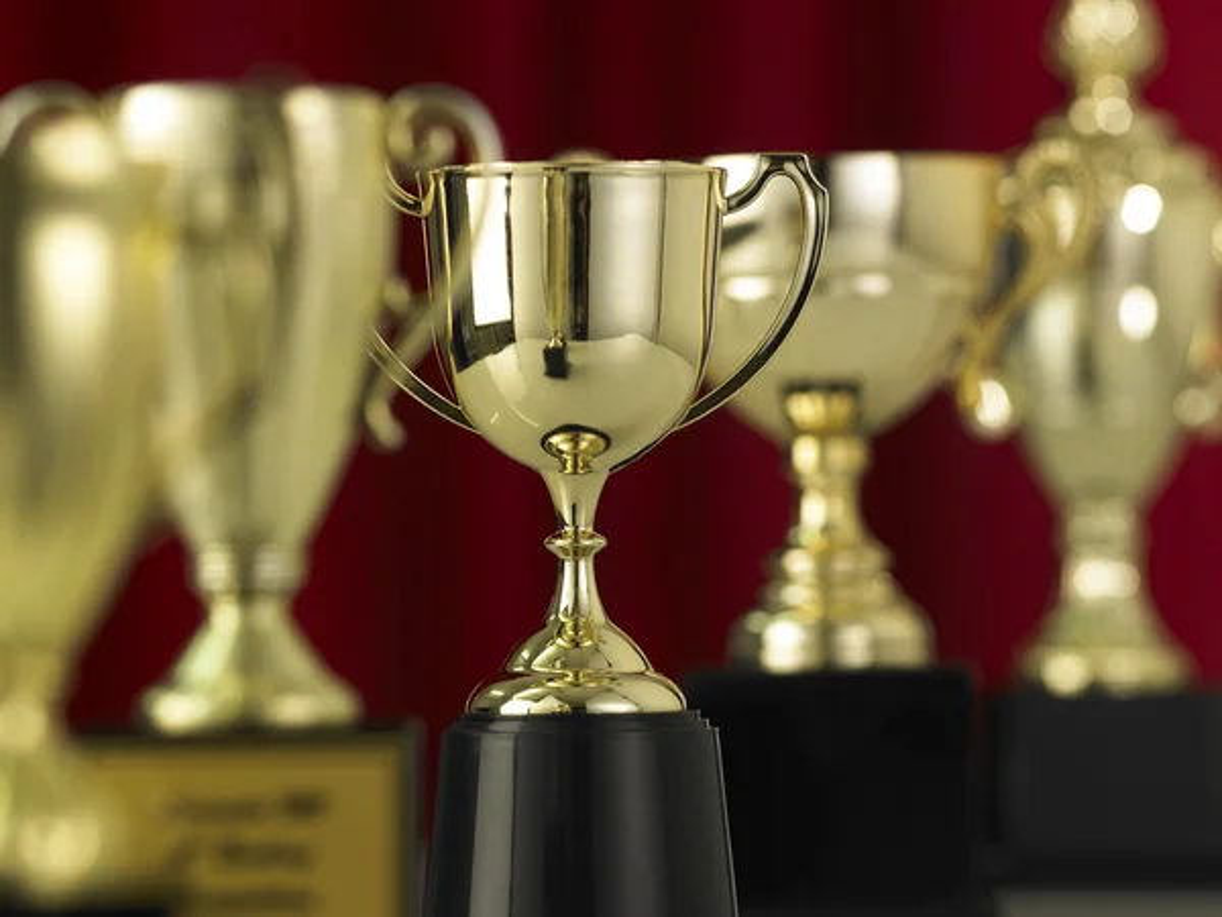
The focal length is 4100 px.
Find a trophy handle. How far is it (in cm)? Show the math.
Position in the image: (422, 153)
Edge pixels: (390, 443), (442, 84)
Size in pixels = √((442 - 390)² + (443 - 84)²) = 363 px
Real size ≈ 12.5 cm
Distance from the camera = focal length × real size / size in pixels = 4100 × 12.5 / 363 = 141.2 cm
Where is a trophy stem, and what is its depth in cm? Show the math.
Position in the image: (577, 616)
Edge pixels: (575, 428), (579, 712)
Size in pixels = √((579 - 575)² + (712 - 428)²) = 284 px
Real size ≈ 7.7 cm
Distance from the camera = focal length × real size / size in pixels = 4100 × 7.7 / 284 = 111.2 cm
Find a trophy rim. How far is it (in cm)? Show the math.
Position in the image: (876, 151)
Edge pixels: (701, 159), (1003, 155)
Size in pixels = √((1003 - 701)² + (159 - 155)²) = 302 px
Real size ≈ 9.8 cm
Distance from the camera = focal length × real size / size in pixels = 4100 × 9.8 / 302 = 133.0 cm
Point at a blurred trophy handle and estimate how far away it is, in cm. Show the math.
Position in the image: (1033, 276)
Edge pixels: (972, 430), (1070, 141)
Size in pixels = √((1070 - 972)² + (430 - 141)²) = 305 px
Real size ≈ 10.4 cm
Distance from the camera = focal length × real size / size in pixels = 4100 × 10.4 / 305 = 139.8 cm
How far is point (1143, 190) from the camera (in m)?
1.51
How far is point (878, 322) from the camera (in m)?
1.32
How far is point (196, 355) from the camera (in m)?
1.35
